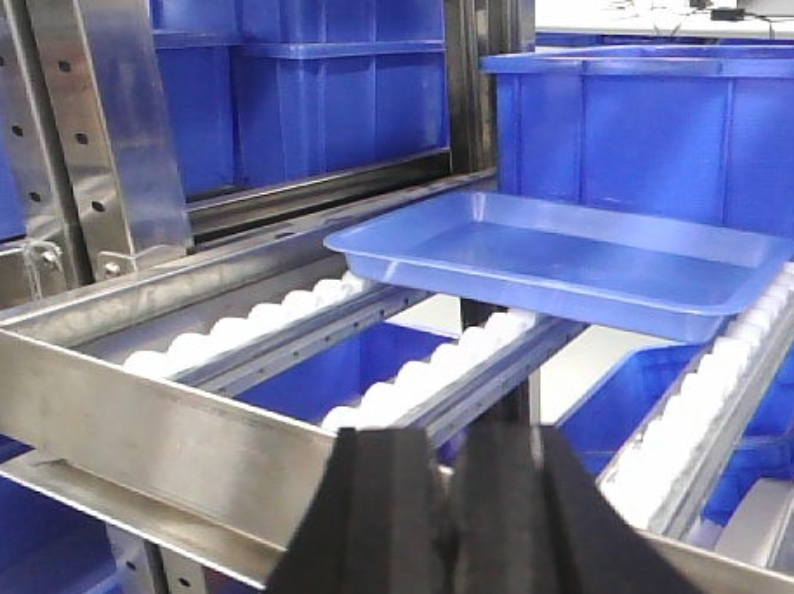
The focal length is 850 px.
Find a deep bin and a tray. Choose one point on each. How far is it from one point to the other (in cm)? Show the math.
Deep bin: at (685, 138), depth ≈ 75.4 cm
Tray: at (572, 263), depth ≈ 70.1 cm
Offset across the image ≈ 15.5 cm
Depth offset = 75.4 − 70.1 = 5.3 cm
Distance = √(offset across the image² + depth offset²) = √(15.5² + 5.3²) = 16.4 cm
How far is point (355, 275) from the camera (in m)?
0.688
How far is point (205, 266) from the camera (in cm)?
63.9
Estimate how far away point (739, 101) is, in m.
0.720
